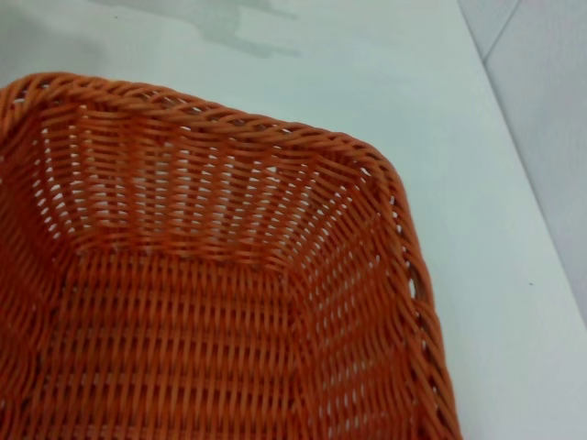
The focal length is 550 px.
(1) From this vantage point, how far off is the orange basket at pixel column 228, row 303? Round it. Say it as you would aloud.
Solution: thirty-one centimetres
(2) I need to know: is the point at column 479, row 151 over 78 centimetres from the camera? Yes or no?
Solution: no
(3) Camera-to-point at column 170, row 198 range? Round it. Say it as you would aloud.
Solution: thirty centimetres
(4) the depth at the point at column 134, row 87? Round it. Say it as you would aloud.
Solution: twenty-six centimetres
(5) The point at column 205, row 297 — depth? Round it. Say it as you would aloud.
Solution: thirty-one centimetres
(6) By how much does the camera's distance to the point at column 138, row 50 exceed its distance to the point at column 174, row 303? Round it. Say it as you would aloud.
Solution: fifteen centimetres
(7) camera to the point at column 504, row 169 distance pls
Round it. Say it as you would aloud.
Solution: forty-nine centimetres
